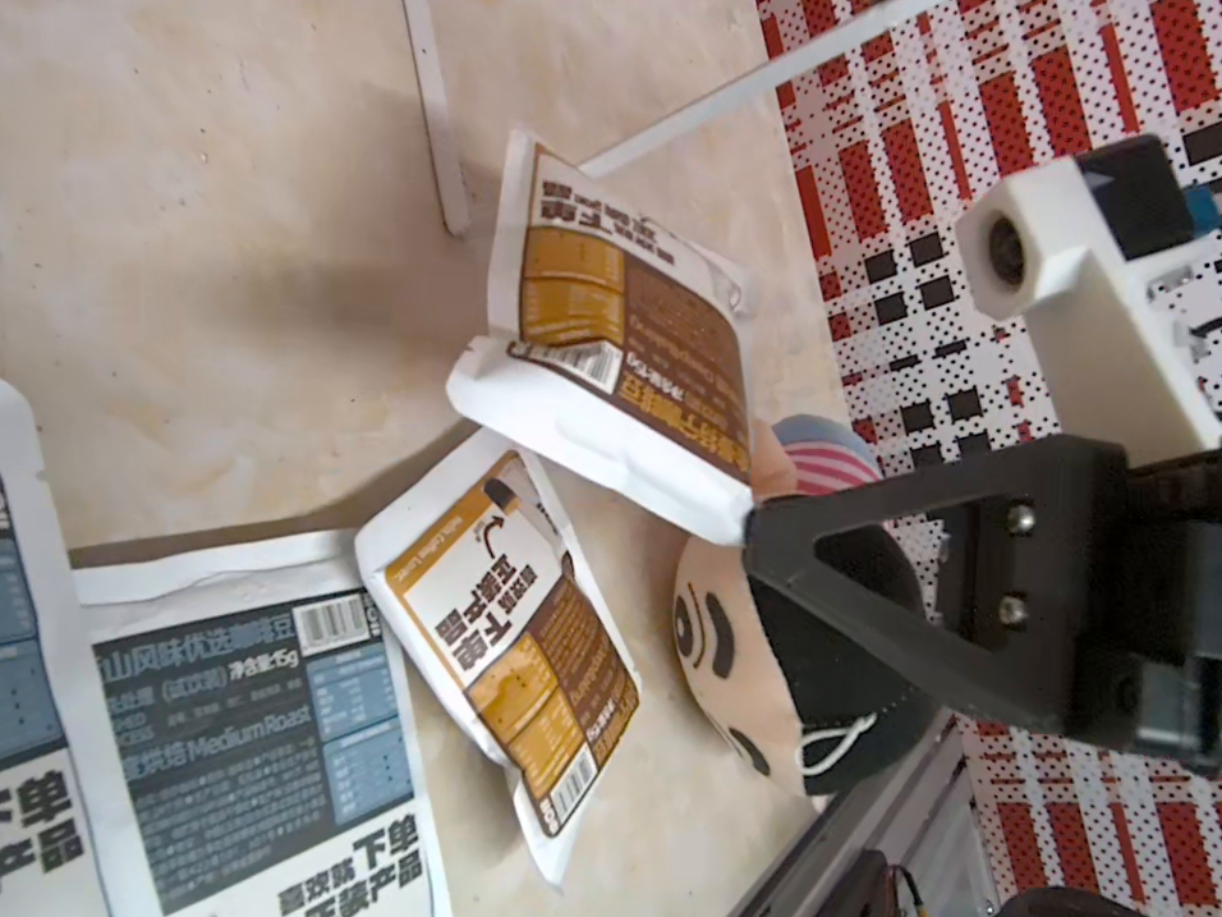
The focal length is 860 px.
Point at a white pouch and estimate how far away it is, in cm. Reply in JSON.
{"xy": [473, 565], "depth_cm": 26.0}
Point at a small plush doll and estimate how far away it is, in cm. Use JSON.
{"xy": [805, 704], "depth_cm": 31.4}
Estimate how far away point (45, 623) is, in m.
0.172
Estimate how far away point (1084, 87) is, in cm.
56.5
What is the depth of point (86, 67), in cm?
21.3
